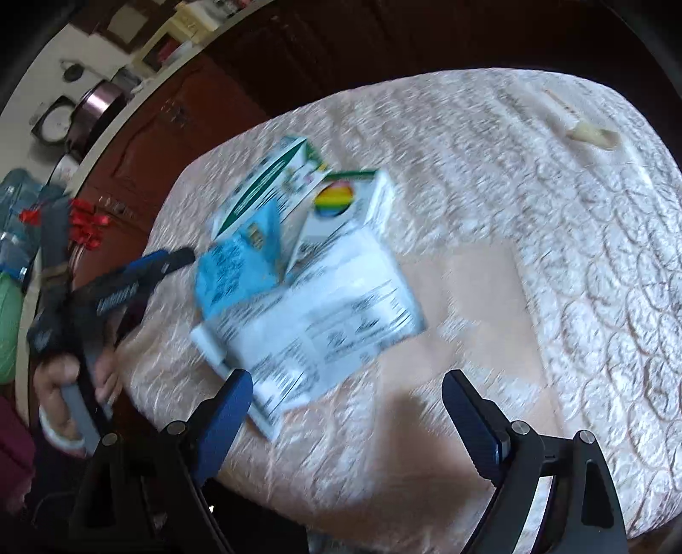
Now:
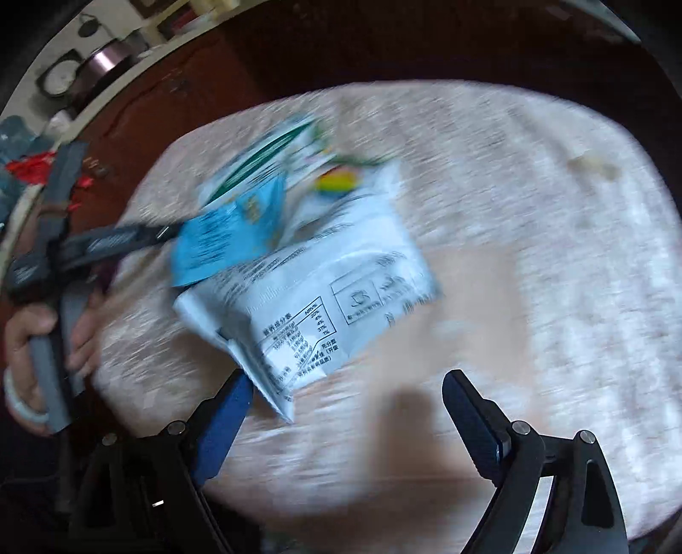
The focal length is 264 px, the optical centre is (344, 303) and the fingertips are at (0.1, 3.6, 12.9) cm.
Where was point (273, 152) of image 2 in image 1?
[271, 178]
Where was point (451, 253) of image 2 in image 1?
[448, 253]
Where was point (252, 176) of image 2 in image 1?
[256, 203]
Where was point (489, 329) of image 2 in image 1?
[493, 324]
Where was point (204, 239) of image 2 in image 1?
[220, 270]
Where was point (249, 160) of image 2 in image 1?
[251, 187]
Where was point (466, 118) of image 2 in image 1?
[453, 110]
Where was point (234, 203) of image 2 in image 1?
[238, 233]
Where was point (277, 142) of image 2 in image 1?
[273, 168]
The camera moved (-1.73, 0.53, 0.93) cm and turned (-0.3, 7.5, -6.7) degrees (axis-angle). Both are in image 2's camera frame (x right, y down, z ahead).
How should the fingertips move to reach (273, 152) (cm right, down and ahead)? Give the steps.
Match in image 1: (271, 178)
Lens distortion: too large to triangulate
Estimated depth ≈ 17.1 cm
Right of the camera ≈ -5.4 cm
Down from the camera ≈ -11.5 cm
Offset = (right, down, depth) - fingertips = (-5.4, -11.5, 17.1) - (0.1, 3.6, 12.9) = (-5.5, -15.1, 4.2) cm
Would closing now pinch that exact spot? no
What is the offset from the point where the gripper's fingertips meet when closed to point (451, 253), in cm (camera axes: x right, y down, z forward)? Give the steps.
Match in image 1: (448, 253)
Lens distortion: small
Corrected for the turn = (448, 253) rotated by (0.3, -7.5, 6.7) degrees = (415, 264)
Shift in x = 415 - 451 = -36 px
Pixels from centre = 415 - 344 = 71 px
Depth = (focal length × move right - pixels from centre × move ahead) / shift = (264 × (-1.73) - 71 × 0.93) / (-36) = (-456.72 - 66.03) / (-36) = -522.75 / (-36) = 14.5 cm
Right of the camera ≈ 6.3 cm
Down from the camera ≈ -3.0 cm
Offset = (right, down, depth) - fingertips = (6.3, -3.0, 14.5) - (0.1, 3.6, 12.9) = (6.2, -6.6, 1.6) cm
Would closing now pinch that exact spot? no
